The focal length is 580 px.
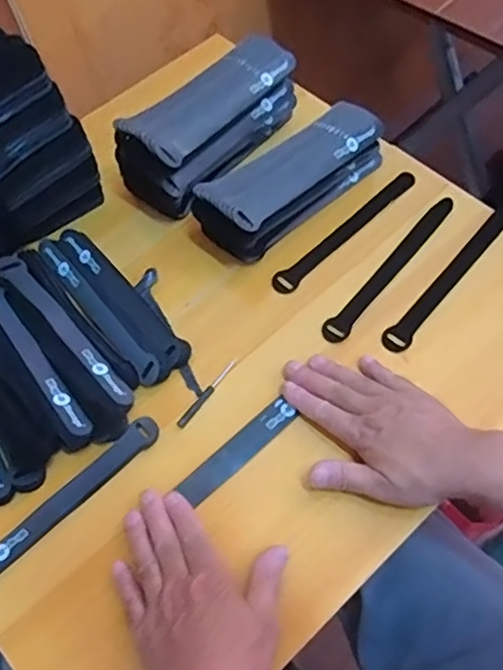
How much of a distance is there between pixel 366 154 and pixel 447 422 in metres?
0.319

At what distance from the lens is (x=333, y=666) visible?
81.8 centimetres

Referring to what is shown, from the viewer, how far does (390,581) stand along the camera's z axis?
514mm

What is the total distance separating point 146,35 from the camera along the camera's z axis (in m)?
0.825

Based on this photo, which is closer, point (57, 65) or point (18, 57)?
point (18, 57)

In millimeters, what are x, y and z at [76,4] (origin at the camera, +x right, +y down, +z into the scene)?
(-200, -377, 741)

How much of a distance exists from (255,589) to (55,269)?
367mm

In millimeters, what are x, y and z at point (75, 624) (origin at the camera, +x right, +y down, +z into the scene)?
(-131, 214, 417)

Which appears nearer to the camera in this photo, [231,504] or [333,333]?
[231,504]

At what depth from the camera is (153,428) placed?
0.506 meters

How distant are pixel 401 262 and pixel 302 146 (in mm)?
151

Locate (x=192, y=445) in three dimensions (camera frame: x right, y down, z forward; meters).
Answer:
(-0.051, 0.096, 0.498)

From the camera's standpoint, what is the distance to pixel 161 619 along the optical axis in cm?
39.9

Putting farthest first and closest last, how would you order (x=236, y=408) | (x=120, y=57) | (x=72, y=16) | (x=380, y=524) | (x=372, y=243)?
(x=120, y=57)
(x=72, y=16)
(x=372, y=243)
(x=236, y=408)
(x=380, y=524)

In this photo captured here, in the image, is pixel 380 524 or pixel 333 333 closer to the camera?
pixel 380 524

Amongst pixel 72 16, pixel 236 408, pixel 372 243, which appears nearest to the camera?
pixel 236 408

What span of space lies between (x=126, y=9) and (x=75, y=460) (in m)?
0.582

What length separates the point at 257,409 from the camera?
51.2 cm

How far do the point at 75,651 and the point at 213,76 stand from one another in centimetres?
54.3

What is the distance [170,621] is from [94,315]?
0.943 ft

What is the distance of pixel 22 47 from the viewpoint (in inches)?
21.06

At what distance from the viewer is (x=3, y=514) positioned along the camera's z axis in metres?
0.479

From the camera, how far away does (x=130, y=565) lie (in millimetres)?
445
